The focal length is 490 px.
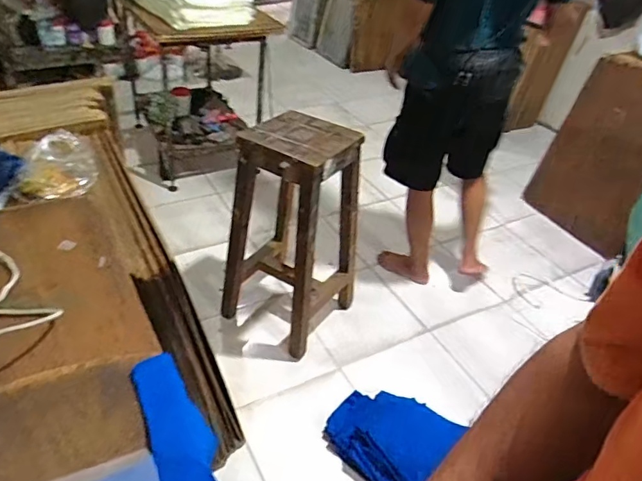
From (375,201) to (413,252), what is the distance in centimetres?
46.2

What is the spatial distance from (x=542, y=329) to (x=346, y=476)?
3.368 ft

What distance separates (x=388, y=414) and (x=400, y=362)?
0.302 metres

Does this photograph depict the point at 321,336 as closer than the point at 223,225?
Yes

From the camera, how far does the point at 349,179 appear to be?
152.8 centimetres

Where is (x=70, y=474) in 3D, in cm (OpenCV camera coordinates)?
(-29.6, 27.7, 56.0)

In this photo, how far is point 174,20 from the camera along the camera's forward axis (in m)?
2.103

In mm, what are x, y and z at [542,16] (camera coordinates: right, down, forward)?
(774, -787, 1750)

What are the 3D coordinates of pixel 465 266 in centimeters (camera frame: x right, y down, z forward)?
(61.5, 11.0, 212.8)

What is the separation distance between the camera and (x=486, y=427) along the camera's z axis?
405 millimetres

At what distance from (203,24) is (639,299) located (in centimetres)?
217.4

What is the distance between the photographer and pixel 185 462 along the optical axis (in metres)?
0.607

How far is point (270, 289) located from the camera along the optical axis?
1.997m

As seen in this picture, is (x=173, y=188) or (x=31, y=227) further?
(x=173, y=188)

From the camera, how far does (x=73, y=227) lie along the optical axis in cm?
91.3

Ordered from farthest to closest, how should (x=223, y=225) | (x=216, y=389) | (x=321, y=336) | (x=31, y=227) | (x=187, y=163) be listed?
(x=187, y=163), (x=223, y=225), (x=321, y=336), (x=216, y=389), (x=31, y=227)

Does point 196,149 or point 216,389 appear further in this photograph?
point 196,149

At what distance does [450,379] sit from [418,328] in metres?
0.251

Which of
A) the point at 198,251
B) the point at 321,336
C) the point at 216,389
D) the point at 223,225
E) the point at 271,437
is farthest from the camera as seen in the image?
the point at 223,225

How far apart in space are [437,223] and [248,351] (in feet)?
3.848

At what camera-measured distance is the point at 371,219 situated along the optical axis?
234.2 centimetres

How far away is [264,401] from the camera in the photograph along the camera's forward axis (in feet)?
5.076

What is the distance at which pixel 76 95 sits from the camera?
1.372m
